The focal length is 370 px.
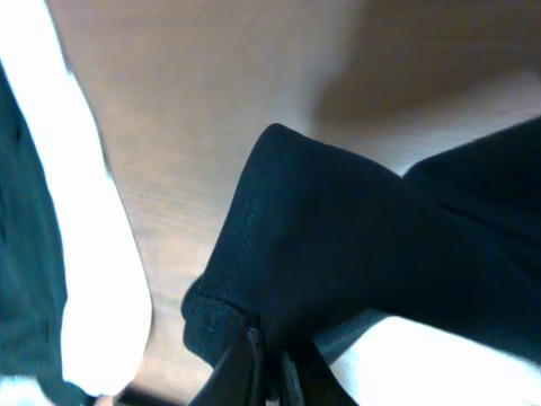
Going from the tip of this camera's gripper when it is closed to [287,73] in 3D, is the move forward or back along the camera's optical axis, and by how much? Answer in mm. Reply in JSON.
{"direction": "forward", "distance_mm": 120}

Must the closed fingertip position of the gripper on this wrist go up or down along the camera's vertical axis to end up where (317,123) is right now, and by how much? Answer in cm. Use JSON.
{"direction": "up", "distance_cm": 8.1}

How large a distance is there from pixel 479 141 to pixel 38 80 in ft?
1.01

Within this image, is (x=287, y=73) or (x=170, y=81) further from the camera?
(x=170, y=81)

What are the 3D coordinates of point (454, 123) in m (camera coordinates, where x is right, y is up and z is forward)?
(0.097, 0.042, 0.192)

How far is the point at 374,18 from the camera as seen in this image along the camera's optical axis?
0.618ft

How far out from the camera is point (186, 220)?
28.4 cm

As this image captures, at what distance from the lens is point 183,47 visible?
0.766 ft

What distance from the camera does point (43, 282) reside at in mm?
346

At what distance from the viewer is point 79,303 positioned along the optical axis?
13.50 inches

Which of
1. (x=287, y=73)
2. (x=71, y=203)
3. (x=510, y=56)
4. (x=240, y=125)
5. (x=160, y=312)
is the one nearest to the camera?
(x=510, y=56)

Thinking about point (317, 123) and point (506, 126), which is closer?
point (506, 126)

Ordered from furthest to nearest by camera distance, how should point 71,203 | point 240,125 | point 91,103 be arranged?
point 71,203, point 91,103, point 240,125

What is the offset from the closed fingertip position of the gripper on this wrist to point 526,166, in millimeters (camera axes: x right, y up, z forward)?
(124, 51, 78)

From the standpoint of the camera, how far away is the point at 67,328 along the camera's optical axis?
1.159 feet

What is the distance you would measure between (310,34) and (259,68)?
0.04 m

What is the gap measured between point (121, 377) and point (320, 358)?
12.88 inches

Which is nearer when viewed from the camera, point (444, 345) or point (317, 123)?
point (317, 123)

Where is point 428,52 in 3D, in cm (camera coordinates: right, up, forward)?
(8.1, 7.6, 18.5)

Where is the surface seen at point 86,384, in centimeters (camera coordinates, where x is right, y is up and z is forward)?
(-18.2, -17.8, 35.8)

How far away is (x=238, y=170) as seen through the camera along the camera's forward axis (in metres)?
0.25

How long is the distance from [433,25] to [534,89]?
0.06 m

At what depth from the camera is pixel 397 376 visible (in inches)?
10.39

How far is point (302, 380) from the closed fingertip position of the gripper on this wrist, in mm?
36

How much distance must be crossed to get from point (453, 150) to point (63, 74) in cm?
27.3

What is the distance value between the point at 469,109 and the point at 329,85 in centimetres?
7.5

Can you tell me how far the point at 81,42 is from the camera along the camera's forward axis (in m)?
0.26
